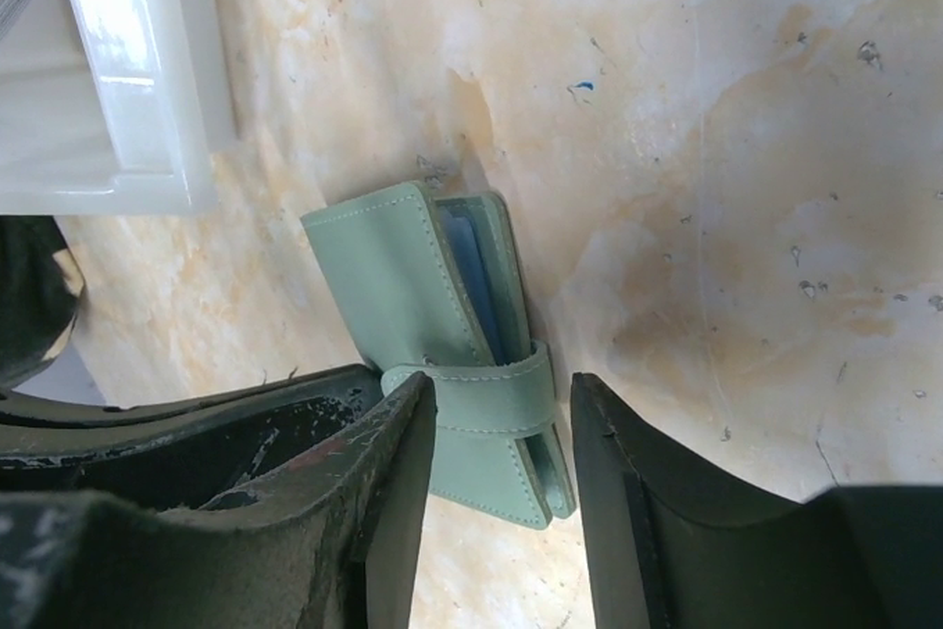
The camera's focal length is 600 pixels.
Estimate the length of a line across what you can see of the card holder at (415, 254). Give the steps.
Actual size: about 10.2 cm
Edge pixels: (393, 186), (513, 521)
Size in the image = sqrt((513 - 393)^2 + (521 - 186)^2) = 356 px
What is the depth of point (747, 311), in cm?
12.4
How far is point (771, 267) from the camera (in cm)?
11.7
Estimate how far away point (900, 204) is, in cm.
9.9
